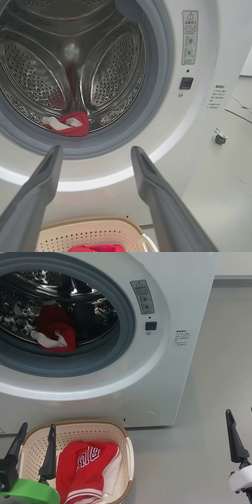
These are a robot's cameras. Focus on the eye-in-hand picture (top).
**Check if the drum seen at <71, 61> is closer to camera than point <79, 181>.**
Nope.

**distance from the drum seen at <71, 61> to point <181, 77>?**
About 388 millimetres.

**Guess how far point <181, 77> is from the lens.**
About 312 millimetres.

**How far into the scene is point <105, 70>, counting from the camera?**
About 601 millimetres.

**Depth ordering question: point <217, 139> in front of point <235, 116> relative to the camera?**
Yep.

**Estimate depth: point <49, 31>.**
About 487 millimetres.

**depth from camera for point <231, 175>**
About 859 millimetres.

